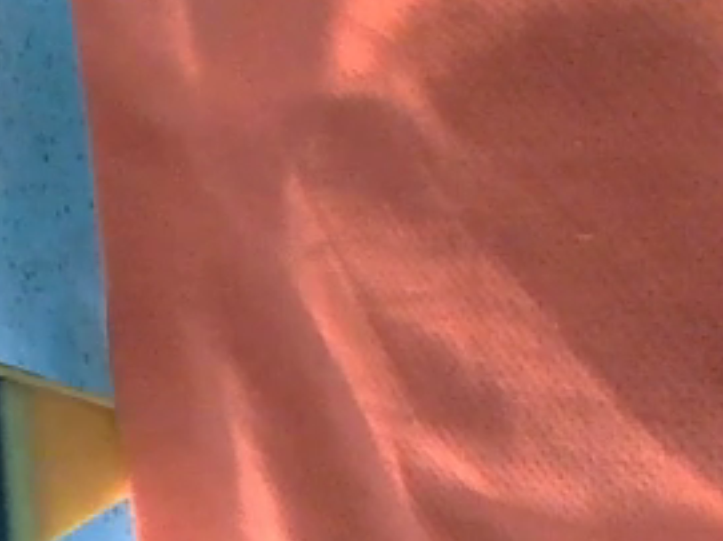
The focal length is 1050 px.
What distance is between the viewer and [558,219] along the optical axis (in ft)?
0.477

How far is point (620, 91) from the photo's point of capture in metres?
0.137

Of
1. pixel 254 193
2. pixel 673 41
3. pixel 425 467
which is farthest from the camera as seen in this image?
pixel 254 193

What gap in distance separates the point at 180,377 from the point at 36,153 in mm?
123

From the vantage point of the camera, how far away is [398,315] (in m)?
0.162

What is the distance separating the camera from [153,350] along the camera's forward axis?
0.681 feet

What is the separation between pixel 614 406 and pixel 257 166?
0.253ft

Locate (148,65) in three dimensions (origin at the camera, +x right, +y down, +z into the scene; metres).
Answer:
(-0.041, -0.039, 0.201)

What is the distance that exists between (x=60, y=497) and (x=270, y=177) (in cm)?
7.3

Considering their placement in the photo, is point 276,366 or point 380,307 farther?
point 276,366

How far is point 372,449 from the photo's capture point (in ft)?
0.560

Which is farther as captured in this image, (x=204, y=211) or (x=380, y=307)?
(x=204, y=211)

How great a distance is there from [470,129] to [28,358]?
21.0cm

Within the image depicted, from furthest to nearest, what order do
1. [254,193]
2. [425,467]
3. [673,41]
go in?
[254,193] > [425,467] > [673,41]

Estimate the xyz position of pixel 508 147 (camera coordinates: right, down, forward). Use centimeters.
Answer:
(2.0, -1.6, 14.9)

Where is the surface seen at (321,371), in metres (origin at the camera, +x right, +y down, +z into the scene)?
(-0.007, 0.018, 0.179)

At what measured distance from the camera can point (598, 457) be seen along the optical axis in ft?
0.462

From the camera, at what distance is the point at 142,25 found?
200 millimetres

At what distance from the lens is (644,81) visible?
5.32 inches

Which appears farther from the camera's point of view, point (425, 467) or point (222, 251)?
point (222, 251)

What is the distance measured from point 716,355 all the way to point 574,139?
0.109ft

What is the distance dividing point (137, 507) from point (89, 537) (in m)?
0.101

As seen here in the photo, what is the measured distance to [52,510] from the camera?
19.1cm
